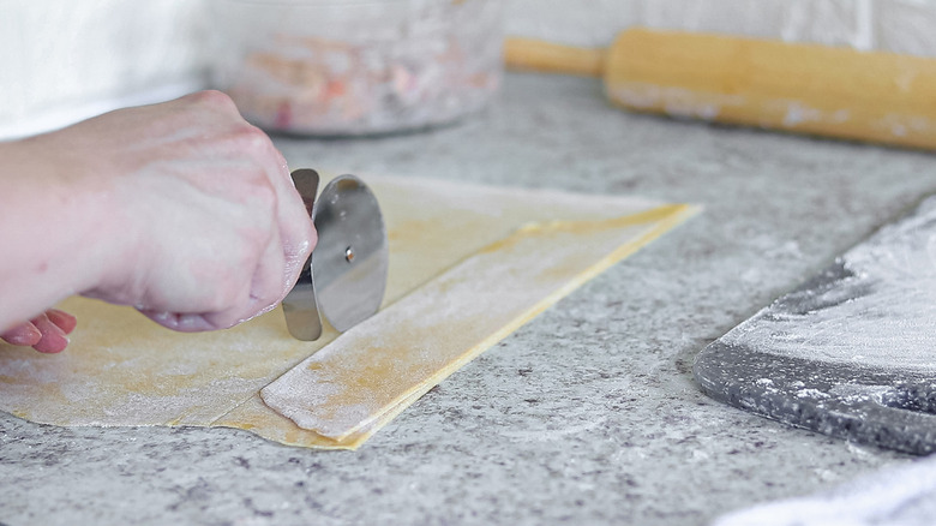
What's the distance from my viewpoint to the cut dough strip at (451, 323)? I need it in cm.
The depth is 59.7 centimeters.
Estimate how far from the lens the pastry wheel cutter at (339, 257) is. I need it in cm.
58.4 centimeters from the camera.
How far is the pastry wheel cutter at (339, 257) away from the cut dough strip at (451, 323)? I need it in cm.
Somewhere around 5.4 centimeters.
